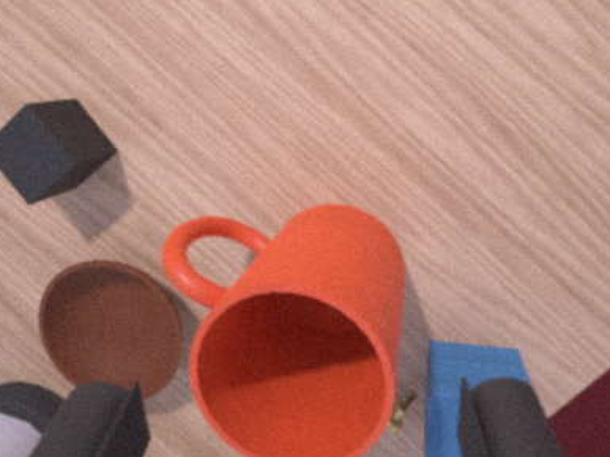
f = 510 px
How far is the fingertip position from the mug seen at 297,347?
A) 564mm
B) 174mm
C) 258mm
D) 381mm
B

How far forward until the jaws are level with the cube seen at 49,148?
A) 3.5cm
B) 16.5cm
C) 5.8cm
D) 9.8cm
B

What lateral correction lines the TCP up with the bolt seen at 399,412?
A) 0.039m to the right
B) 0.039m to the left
A

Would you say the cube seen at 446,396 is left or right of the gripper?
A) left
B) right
B

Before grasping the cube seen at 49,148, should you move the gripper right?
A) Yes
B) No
B

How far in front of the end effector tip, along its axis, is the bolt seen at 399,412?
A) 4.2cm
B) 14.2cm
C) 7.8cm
B

